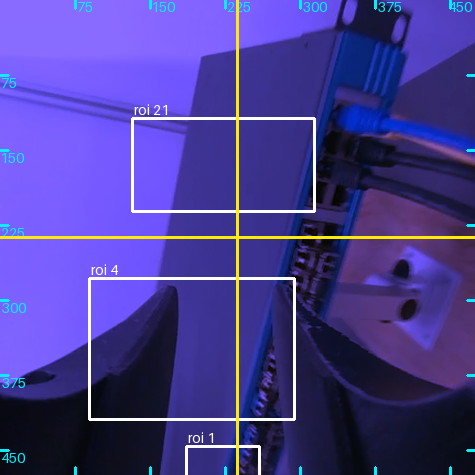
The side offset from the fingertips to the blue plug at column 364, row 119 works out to 66 mm right.
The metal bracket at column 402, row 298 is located 378 mm from the end effector's fingertips.
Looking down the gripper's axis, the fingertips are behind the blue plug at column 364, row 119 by 96 mm.
